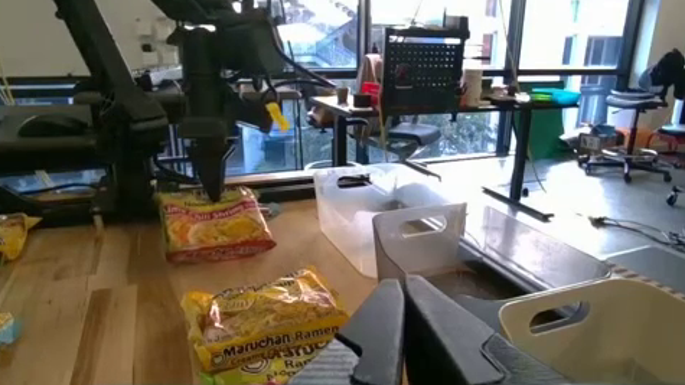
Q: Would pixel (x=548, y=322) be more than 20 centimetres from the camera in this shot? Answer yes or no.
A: yes
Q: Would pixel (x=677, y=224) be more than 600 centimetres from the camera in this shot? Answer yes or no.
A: no
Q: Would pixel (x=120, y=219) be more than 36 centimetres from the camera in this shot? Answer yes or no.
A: yes
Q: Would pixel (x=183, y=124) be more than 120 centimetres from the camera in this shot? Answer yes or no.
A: no
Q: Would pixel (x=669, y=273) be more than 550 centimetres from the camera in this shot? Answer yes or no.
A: no
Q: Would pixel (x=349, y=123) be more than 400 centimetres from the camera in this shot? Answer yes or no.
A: no
